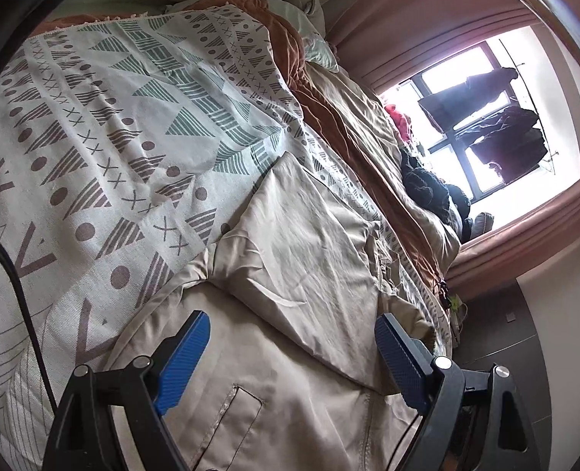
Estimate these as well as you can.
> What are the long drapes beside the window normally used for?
They are normally used to block light and give privacy.
> Which is farther out, the spot at <302, 251> or the beige jacket at <291, 419>? Use a full sentence.
Of the spot at <302, 251> and the beige jacket at <291, 419>, the one farther from the camera is the spot at <302, 251>.
> Report the point-to-point distance between the welt pocket at <230, 423> and the patterned bedspread at <99, 151>. Use a full sentence.
The welt pocket at <230, 423> and the patterned bedspread at <99, 151> are 25 cm apart.
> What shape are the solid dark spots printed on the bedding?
They are round.
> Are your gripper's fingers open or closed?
They are open, with a wide gap between them.
> For my depth test, please say which of the patterned bedspread at <99, 151> and the surface at <222, 181> is the farther object. Use a full sentence.
Looking at the patterned bedspread at <99, 151> and the surface at <222, 181>, the one further back is the surface at <222, 181>.
